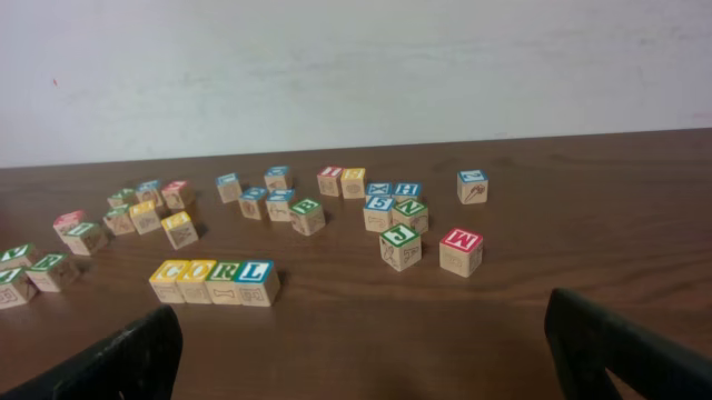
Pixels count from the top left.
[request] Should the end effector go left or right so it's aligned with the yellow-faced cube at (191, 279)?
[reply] left
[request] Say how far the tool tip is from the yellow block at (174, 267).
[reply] 32.1 cm
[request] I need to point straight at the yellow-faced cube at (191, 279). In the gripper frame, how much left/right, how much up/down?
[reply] left: 15.2 cm; down: 13.9 cm
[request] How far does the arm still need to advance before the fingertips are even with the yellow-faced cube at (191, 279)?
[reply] 20.3 cm
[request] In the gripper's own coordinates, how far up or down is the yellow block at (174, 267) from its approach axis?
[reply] down: 14.1 cm
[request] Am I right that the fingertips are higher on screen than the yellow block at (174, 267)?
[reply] no
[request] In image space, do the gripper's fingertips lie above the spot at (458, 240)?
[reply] no
